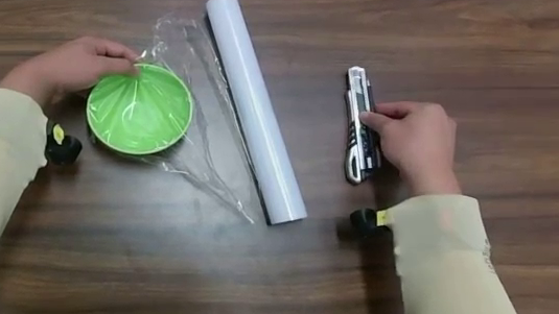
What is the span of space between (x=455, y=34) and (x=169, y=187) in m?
0.420

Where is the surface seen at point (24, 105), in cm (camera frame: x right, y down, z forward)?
(-22.4, -4.9, 41.9)

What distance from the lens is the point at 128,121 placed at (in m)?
0.520

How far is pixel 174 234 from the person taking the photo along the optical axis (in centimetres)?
56.3

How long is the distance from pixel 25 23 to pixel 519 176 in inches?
24.52

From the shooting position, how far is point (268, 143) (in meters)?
0.571

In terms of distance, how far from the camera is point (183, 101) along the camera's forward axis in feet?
1.753

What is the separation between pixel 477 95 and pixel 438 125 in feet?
0.539

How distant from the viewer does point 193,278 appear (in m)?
0.554

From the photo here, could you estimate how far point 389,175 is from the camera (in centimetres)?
61.9

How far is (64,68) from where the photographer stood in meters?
0.456

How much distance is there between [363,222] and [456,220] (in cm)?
8.5

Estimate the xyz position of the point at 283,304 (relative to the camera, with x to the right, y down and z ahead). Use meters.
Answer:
(0.001, 0.169, 0.566)

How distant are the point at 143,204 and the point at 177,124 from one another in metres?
0.111

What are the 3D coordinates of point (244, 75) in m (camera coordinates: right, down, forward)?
(-0.041, -0.105, 0.582)

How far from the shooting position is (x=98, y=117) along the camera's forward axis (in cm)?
51.2

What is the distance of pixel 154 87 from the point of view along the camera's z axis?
534 mm

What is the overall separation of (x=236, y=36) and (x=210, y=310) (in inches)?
13.22
